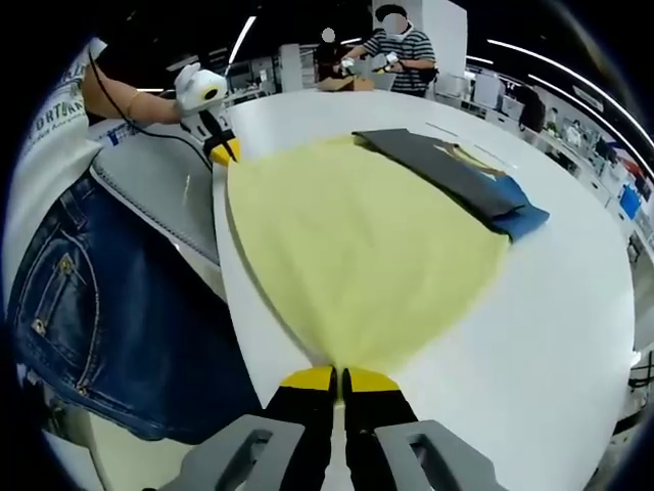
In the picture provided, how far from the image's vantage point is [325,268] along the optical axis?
162mm

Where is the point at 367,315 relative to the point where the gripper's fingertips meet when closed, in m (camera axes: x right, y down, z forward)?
(0.009, -0.023, 0.008)

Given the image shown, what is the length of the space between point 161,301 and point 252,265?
102mm

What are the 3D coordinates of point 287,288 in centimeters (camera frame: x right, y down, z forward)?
(-3.5, 1.8, 15.4)

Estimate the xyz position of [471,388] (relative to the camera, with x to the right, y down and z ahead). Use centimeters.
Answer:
(8.7, 7.9, 10.2)

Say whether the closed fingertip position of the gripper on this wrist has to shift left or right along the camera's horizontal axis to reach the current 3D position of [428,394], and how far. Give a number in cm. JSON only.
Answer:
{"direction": "right", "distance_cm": 4.5}

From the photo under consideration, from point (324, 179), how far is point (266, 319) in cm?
18.1

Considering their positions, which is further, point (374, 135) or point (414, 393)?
point (374, 135)

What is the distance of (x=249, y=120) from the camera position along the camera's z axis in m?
0.61

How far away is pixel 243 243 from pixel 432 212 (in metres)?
0.19

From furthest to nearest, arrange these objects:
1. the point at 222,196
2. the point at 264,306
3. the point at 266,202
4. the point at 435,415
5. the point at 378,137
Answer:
the point at 378,137
the point at 222,196
the point at 266,202
the point at 264,306
the point at 435,415

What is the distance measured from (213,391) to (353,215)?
0.23m

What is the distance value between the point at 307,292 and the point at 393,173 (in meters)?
0.19

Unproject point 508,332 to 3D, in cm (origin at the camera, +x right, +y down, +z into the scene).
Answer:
(12.9, 5.1, 11.8)

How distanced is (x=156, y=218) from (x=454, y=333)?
0.851ft

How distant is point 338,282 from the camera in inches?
6.02

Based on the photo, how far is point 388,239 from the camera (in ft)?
0.58

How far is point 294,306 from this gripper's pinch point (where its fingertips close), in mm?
51

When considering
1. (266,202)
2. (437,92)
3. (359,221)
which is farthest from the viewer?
(437,92)

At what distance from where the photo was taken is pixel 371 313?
5.36 inches

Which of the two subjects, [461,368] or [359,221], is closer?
[461,368]

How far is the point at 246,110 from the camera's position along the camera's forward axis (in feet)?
2.67

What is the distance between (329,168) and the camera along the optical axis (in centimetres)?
27.1

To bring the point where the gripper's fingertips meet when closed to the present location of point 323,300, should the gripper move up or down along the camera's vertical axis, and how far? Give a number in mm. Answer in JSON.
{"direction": "up", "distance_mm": 31}

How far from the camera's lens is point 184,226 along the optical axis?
18.2 centimetres

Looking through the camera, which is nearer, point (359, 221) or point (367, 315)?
point (367, 315)

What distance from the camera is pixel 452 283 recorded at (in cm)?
14.7
